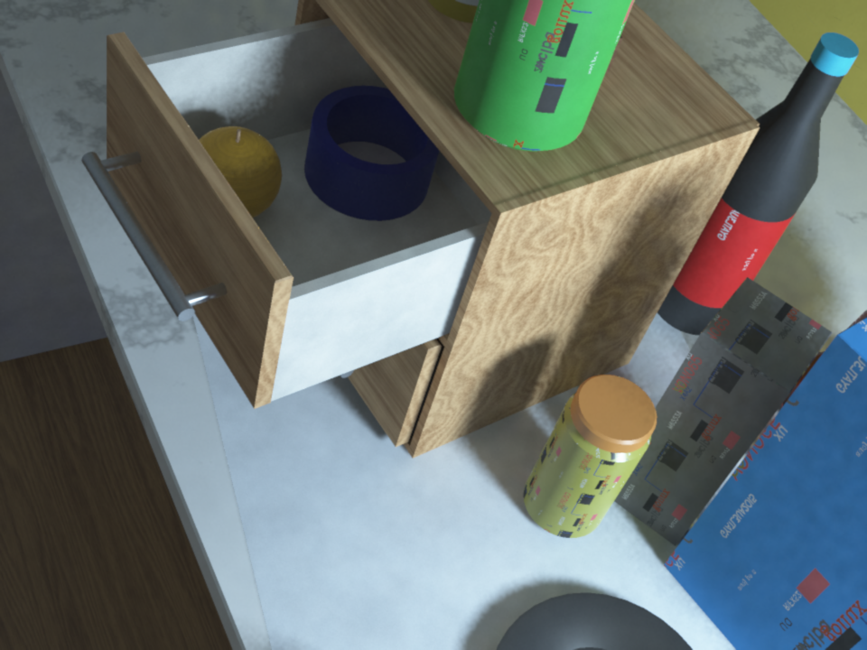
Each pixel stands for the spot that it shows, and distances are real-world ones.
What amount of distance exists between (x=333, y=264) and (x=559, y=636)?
31.2 cm

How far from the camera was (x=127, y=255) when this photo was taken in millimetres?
995

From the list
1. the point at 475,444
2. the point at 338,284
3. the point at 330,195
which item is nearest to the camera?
the point at 338,284

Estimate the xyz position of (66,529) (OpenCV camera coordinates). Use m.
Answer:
(-0.491, 0.274, 1.573)

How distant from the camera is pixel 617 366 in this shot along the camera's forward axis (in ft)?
3.369

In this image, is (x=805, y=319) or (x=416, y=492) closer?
(x=805, y=319)

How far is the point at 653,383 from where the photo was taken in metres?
1.028

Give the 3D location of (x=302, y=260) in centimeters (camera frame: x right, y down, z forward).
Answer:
(-9.4, -4.6, 83.7)

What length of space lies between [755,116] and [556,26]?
0.698 m

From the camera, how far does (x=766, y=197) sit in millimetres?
943

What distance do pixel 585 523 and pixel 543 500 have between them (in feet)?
0.120

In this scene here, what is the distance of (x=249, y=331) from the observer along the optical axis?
0.713 m

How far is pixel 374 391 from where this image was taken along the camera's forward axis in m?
0.917

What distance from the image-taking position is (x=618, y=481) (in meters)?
0.845

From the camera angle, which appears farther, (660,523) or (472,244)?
(660,523)

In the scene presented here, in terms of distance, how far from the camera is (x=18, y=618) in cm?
148.3

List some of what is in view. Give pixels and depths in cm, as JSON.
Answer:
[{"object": "jar", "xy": [590, 455], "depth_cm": 82.0}]

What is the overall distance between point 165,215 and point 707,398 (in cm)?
38.9
